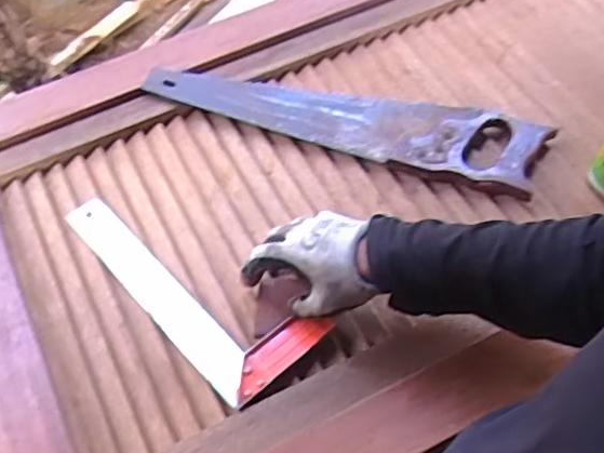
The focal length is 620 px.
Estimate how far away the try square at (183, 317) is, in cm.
64.5
